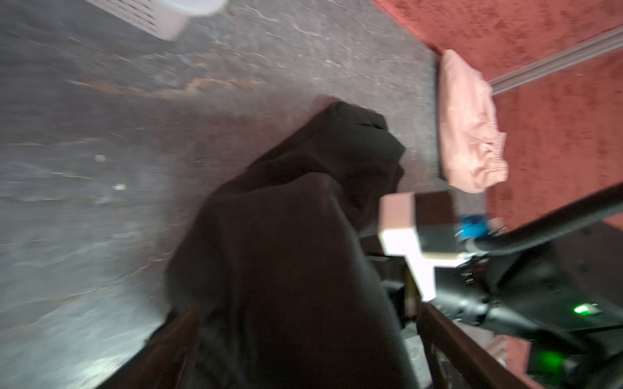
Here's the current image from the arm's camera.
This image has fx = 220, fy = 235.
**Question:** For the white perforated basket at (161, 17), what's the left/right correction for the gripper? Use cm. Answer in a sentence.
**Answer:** The lateral move that lines the hand up with the white perforated basket at (161, 17) is 12.5 cm to the left.

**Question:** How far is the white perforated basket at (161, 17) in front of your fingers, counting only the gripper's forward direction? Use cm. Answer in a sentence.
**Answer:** Along where the gripper points, the separation between its tips and the white perforated basket at (161, 17) is 17.3 cm.

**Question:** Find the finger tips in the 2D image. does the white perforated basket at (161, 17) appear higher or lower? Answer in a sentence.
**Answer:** The white perforated basket at (161, 17) is higher in the 2D image.

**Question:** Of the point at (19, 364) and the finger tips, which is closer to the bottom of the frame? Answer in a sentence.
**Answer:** The point at (19, 364) is nearer the bottom of the frame than the finger tips.

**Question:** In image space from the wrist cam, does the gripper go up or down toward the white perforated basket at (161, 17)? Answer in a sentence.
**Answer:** In my own camera frame, to point at the white perforated basket at (161, 17) I have to go up.

